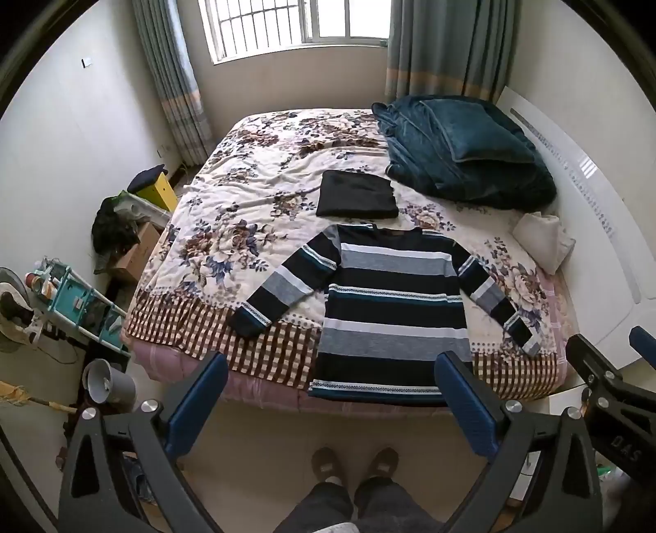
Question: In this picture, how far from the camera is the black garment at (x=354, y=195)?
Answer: 921 mm

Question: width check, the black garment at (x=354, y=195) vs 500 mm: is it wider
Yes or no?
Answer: no

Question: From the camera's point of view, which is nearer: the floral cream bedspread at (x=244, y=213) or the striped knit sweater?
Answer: the striped knit sweater

